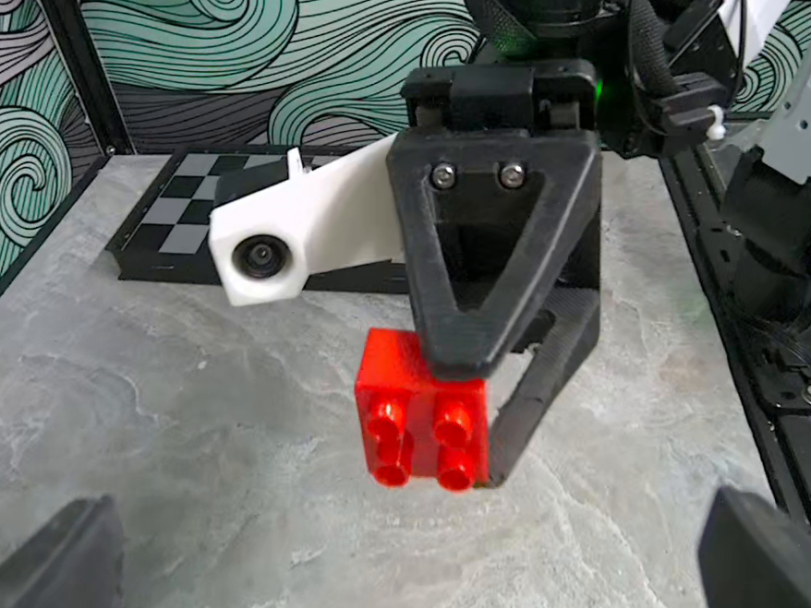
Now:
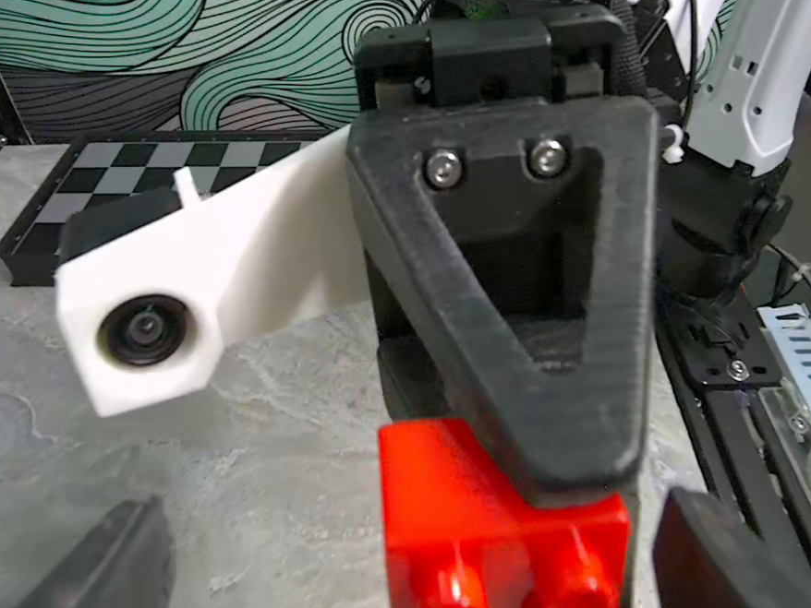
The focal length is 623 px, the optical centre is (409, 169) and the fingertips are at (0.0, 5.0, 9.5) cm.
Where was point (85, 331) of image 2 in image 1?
[224, 253]
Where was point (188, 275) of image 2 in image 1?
[287, 224]
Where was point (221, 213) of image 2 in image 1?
[309, 186]
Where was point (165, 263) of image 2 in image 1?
[274, 215]
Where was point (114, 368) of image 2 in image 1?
[242, 278]
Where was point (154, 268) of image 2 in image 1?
[267, 218]
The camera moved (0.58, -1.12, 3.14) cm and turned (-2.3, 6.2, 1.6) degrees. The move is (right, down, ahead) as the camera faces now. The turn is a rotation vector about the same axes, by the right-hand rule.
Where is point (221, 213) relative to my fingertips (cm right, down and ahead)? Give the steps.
In image 1: (309, 186)
Lens distortion: small
Without the rotation = (309, 186) rotated by (2.3, -6.2, -1.6) degrees = (239, 165)
Shift in y = 165 - 213 = -48 px
Pixels from centre = 165 - 169 = -4 px
Depth = (focal length · move down - pixels from centre · move ahead) / shift = (623 · (-1.12) - (-4) · 3.14) / (-48) = (-697.76 - (-12.56)) / (-48) = -685.2 / (-48) = 14.3 cm
Right of the camera = (x - centre x) · depth / focal length = (221 - 409) · 14.3 / 623 = -4.3 cm
Down from the camera = (y - centre y) · depth / focal length = (213 - 169) · 14.3 / 623 = 1.0 cm
Offset = (right, down, depth) - fingertips = (-4.3, 1.0, 14.3) - (0.0, 5.0, 9.5) = (-4.3, -4.0, 4.8) cm
Between the fingers? no
